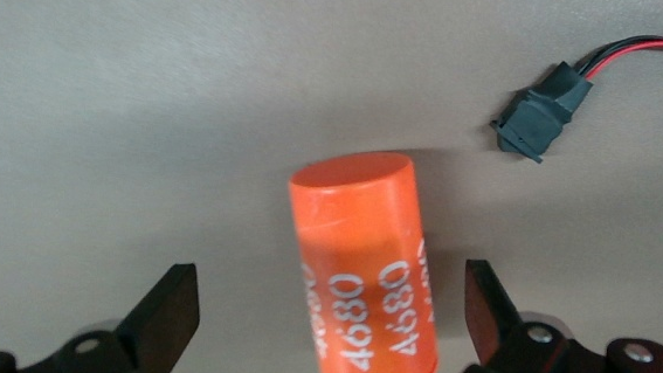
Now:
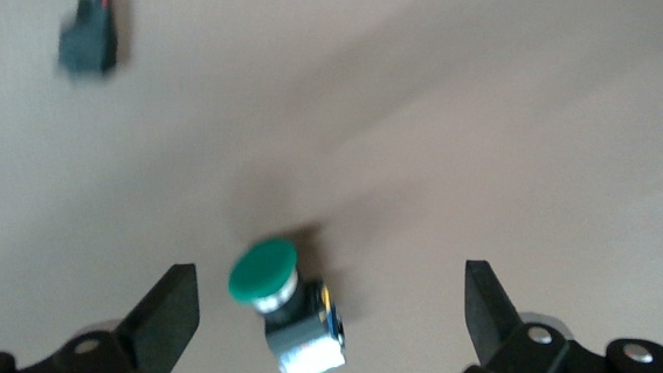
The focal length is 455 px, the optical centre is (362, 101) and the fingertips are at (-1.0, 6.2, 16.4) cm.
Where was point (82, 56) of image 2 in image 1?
[531, 126]
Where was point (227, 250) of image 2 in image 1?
out of view
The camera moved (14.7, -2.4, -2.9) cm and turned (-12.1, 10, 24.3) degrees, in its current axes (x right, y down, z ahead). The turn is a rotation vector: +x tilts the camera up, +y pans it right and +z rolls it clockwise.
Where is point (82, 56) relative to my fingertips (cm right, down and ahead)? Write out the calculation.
Same point in image 1: (531, 126)
Lens distortion: small
Corrected for the turn = (531, 126) rotated by (12.1, -10, -24.3) degrees = (426, -21)
Disparity in x = 426 - 82 = 344 px
Pixels from centre = 426 - 362 = 64 px
Depth = (focal length · move right - pixels from centre · move ahead) / disparity = (455 · 14.7 - 64 · (-2.9)) / 344 = (6688.5 - (-185.6)) / 344 = 6874.1 / 344 = 20.0 cm
Right of the camera ≈ -12.5 cm
Down from the camera ≈ -2.0 cm
From the fingertips = (right, down, depth) - fingertips = (-12.5, -2.0, 20.0) - (-1.0, 6.2, 16.4) = (-11.5, -8.2, 3.6) cm
Between the fingers? no
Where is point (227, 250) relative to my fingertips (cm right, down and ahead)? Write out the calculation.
Same point in image 1: out of view, so can't triangulate
Depth by eye ≈ 25.2 cm
Right of the camera = (x - centre x) · depth / focal length = (227 - 362) · 25.2 / 455 = -7.5 cm
Down from the camera = (y - centre y) · depth / focal length = (250 - 101) · 25.2 / 455 = 8.3 cm
From the fingertips = (right, down, depth) - fingertips = (-7.5, 8.3, 25.2) - (-1.0, 6.2, 16.4) = (-6.5, 2.1, 8.8) cm
Between the fingers? no
